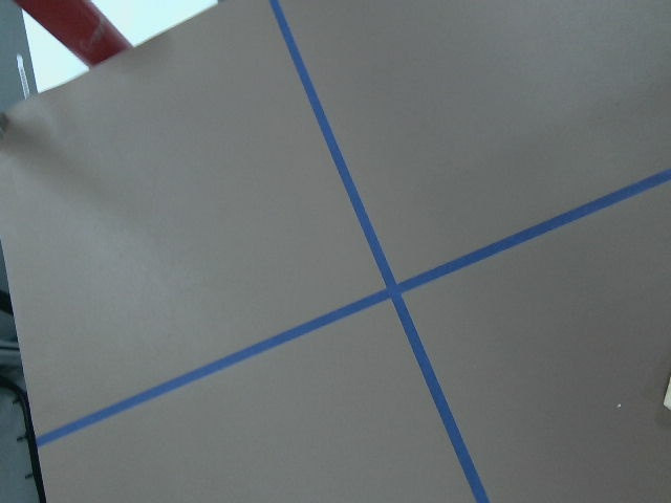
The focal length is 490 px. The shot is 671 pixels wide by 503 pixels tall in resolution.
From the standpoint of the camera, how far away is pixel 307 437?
0.444m

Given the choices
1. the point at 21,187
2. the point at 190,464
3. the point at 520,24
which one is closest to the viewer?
the point at 190,464

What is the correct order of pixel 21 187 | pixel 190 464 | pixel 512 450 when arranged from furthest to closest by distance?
pixel 21 187
pixel 190 464
pixel 512 450

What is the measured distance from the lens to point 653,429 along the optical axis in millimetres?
389

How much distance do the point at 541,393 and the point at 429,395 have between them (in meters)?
0.094

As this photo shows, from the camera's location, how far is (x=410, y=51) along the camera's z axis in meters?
0.515

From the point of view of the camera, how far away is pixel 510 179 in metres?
0.460

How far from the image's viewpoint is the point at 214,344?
484 mm

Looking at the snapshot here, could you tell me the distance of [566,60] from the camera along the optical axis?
476 mm

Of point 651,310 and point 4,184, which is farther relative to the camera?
point 4,184

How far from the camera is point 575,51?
47.6cm

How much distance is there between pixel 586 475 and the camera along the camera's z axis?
39.2 centimetres

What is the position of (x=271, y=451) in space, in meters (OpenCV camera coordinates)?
(-0.060, 0.181, 0.448)

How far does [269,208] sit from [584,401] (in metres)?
0.339

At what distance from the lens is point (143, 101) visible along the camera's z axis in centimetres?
57.4

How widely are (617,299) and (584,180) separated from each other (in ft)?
0.362

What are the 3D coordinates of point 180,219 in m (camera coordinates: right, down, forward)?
(-0.167, -0.038, 0.526)

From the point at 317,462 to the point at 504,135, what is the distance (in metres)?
0.353

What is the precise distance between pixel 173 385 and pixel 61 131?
1.129 ft

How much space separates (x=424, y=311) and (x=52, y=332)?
396 millimetres

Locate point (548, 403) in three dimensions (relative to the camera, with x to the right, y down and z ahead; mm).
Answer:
(179, 126, 409)

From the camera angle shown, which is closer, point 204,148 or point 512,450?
point 512,450

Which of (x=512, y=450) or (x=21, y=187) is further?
(x=21, y=187)
